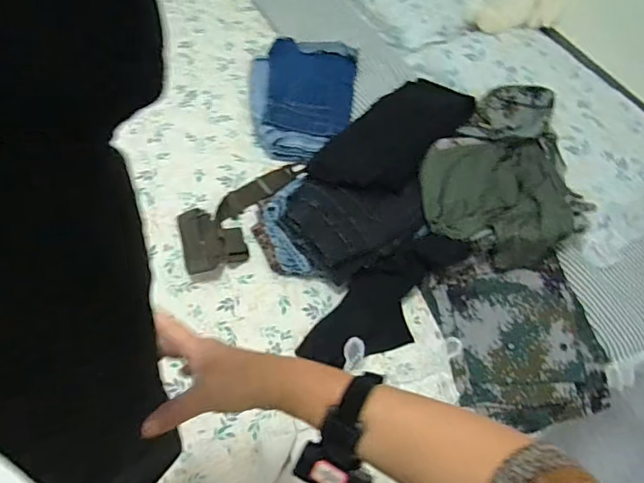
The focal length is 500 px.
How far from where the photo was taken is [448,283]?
3.477ft

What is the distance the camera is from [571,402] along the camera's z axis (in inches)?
35.90

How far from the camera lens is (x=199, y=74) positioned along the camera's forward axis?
1.331 metres

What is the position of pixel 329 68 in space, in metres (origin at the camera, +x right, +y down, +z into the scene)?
(0.021, -0.455, 1.309)

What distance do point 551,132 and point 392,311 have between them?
0.592 metres

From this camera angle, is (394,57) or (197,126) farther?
(394,57)

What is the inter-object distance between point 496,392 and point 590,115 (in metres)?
0.775

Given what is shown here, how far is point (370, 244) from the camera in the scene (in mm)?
1003

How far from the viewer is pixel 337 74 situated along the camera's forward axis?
129.2 centimetres

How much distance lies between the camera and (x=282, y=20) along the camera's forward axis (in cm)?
152.0

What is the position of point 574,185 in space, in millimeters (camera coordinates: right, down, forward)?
(589, -131, 1142)

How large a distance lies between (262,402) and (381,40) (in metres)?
1.266

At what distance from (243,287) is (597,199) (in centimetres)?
82.3

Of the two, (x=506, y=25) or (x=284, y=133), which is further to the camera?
(x=506, y=25)

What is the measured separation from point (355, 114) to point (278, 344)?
0.622 metres

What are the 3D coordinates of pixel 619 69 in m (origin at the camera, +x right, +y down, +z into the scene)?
(0.873, -0.505, 1.425)

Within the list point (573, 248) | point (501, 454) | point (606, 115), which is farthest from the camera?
point (606, 115)

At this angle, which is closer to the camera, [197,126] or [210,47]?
[197,126]

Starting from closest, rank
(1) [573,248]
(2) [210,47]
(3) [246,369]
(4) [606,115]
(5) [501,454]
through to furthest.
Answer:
(5) [501,454] → (3) [246,369] → (1) [573,248] → (4) [606,115] → (2) [210,47]

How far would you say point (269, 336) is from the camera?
98.9 centimetres

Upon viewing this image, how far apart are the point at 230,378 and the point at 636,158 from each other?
115.5cm

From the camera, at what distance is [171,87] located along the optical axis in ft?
4.252

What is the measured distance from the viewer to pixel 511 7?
4.747 feet
